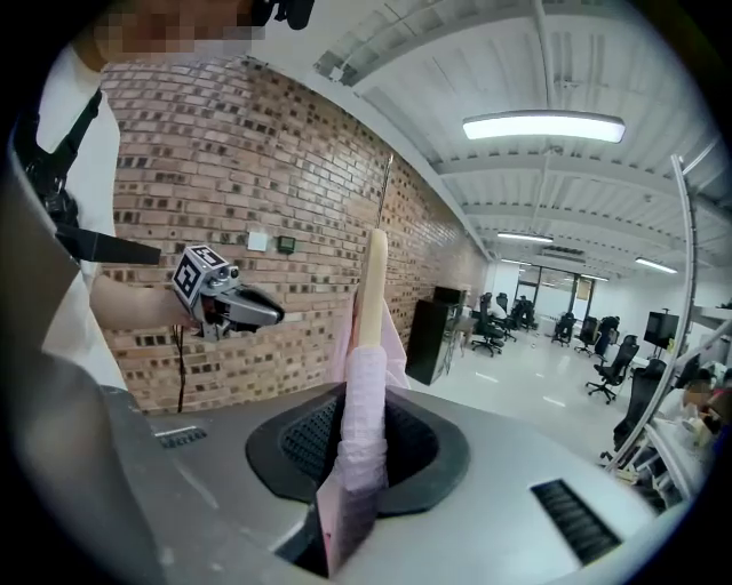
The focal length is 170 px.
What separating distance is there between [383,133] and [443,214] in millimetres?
1662

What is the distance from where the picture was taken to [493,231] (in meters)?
4.291

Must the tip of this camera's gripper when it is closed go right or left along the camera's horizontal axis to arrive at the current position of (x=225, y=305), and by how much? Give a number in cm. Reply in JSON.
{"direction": "left", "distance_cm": 19.8}

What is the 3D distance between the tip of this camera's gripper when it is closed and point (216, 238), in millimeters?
1055

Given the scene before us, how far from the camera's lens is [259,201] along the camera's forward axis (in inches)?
33.23

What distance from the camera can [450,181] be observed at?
8.757 feet

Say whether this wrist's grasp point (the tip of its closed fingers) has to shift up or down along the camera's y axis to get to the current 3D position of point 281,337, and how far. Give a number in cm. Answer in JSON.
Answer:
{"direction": "down", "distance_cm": 26.6}

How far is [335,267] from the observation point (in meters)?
1.317

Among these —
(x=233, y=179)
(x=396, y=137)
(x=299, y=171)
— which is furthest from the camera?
(x=396, y=137)

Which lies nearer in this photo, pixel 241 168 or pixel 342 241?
pixel 241 168

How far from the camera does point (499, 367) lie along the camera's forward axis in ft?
9.355

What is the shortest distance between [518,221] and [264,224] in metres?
5.108

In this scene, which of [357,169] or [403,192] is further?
[403,192]

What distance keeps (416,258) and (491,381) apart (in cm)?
249.3

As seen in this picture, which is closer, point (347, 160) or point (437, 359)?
point (347, 160)

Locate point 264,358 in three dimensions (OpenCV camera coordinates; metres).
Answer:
(-0.673, 0.454, 1.036)

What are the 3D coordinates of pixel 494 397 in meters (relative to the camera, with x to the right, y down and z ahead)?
(1.956, 1.592, 1.995)

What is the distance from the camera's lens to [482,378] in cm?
247.0

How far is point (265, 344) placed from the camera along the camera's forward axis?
1.030 meters

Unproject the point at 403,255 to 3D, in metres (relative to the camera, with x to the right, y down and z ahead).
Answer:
(0.444, -0.412, 1.930)

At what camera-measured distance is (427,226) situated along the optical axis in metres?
2.237

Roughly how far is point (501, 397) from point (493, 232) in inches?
174.64

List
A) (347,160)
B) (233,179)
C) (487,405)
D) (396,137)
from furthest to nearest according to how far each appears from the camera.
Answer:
(487,405) → (396,137) → (347,160) → (233,179)

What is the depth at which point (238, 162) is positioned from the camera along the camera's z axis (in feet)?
2.280

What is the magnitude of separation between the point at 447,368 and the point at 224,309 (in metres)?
3.130

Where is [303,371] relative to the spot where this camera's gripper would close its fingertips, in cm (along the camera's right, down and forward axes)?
(-48.2, 59.8, 117.4)

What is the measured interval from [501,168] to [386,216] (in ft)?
5.910
